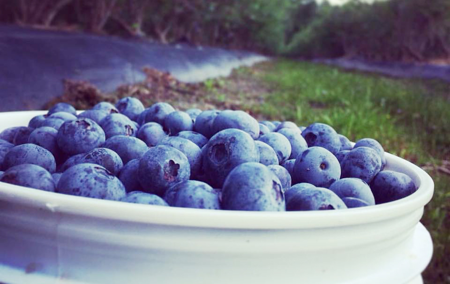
Operator: i need the depth for the blueberry at pixel 91,182
Robot: Approx. 158 mm
Operator: Distance from the blueberry at pixel 91,182 to point 44,138?
Robot: Approx. 29 mm
Operator: need distance point 317,231 to point 208,197
Robot: Approx. 28 mm
Operator: Report the depth value at point 351,229.
Robot: Approx. 151 mm
Operator: How much distance separates the camera from point 317,231?
Robot: Approx. 150 mm
Operator: How far back from the lens is point 208,197?
Robot: Approx. 157 mm
Operator: From where this photo was taken, how far away is point 44,138?
Robot: Approx. 179 mm
